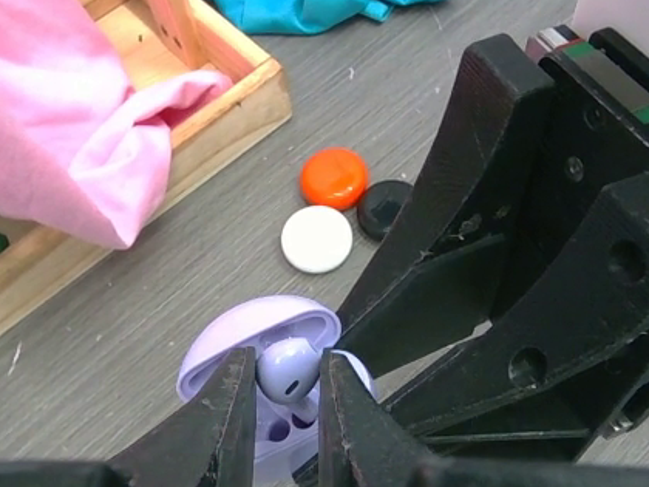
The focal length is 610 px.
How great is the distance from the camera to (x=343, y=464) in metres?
0.08

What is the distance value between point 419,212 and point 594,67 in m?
0.05

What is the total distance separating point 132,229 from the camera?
0.38 m

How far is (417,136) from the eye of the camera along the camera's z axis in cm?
47.6

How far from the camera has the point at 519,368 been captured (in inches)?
5.19

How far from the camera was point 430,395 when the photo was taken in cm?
14.4

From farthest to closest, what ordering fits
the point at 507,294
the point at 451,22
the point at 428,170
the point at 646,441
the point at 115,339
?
the point at 451,22 > the point at 115,339 > the point at 646,441 > the point at 507,294 > the point at 428,170

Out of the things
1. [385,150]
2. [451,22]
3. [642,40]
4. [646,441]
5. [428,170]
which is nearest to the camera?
[642,40]

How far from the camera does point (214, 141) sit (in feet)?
1.47

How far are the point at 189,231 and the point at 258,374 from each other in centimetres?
32.0

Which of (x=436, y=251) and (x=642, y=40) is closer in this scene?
(x=642, y=40)

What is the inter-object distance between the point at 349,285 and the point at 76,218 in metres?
0.18

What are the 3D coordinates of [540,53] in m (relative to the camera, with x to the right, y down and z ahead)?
(0.046, -0.041, 0.136)

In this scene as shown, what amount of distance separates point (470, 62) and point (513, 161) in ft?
0.08

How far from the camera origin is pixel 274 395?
0.15 meters

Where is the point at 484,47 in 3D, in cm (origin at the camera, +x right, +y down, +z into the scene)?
(3.4, -4.2, 13.6)

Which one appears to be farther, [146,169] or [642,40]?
[146,169]

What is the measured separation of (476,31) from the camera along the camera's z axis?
526mm

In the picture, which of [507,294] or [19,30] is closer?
[507,294]

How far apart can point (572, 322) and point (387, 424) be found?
4.8cm

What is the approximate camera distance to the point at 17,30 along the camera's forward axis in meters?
0.42

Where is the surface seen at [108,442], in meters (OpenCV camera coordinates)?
(-0.138, 0.128, 0.372)

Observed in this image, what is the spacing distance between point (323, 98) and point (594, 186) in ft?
1.28
